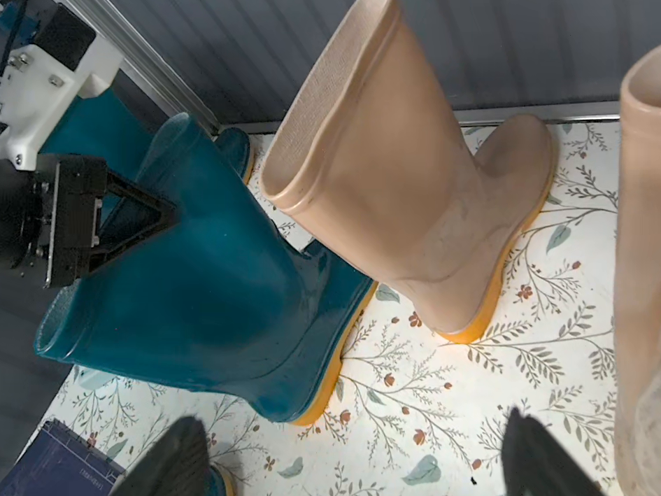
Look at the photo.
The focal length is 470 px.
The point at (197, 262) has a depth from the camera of 36.2 cm.
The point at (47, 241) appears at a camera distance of 26.3 cm.
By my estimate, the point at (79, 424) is 67.0 cm from the camera.
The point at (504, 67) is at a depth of 51.8 cm.
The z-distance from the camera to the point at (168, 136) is 35.2 cm.
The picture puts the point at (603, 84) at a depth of 48.2 cm.
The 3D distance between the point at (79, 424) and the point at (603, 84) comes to 75.2 cm.
